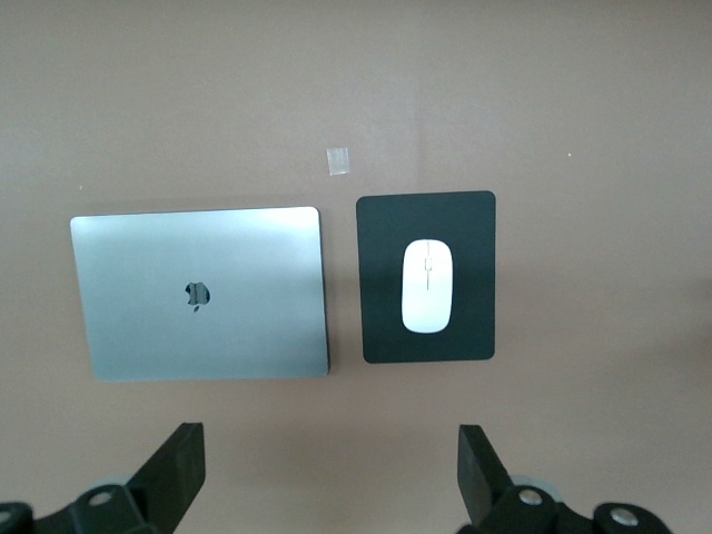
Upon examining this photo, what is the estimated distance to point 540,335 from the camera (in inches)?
20.84

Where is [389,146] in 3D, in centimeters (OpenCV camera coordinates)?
(3.5, -14.5, 49.7)

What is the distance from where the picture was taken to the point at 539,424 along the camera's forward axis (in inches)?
21.65

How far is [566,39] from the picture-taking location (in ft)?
1.54

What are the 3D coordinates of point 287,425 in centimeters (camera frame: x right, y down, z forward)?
(-9.4, 20.1, 56.4)

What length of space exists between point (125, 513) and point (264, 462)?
51.9cm

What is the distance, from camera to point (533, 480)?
0.56 metres

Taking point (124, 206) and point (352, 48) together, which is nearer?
point (352, 48)

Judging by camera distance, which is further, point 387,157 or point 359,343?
point 359,343

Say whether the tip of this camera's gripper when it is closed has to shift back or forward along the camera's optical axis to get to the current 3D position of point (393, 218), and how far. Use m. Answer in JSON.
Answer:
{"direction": "forward", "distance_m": 0.346}

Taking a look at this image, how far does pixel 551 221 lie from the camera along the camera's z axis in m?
0.51

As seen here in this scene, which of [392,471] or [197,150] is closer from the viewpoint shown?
[197,150]

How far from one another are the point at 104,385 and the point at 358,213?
40.5cm

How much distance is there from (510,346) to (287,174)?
13.48 inches

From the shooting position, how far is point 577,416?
1.792 feet

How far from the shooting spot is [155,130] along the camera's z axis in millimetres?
504

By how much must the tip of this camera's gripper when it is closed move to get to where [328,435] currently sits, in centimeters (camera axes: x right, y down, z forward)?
(-3.0, 15.2, 40.0)

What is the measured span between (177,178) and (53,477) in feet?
1.49

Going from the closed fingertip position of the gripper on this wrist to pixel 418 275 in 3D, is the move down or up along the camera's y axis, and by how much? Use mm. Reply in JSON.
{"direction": "up", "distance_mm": 58}

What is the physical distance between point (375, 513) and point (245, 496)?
0.18 m

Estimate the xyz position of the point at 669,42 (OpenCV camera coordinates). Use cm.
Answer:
(33.7, -24.9, 46.6)

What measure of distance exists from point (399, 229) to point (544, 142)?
0.628 ft

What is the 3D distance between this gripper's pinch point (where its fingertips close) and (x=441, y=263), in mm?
375

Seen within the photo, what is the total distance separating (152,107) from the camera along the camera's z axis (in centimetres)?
49.9

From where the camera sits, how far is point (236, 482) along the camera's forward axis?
22.90 inches
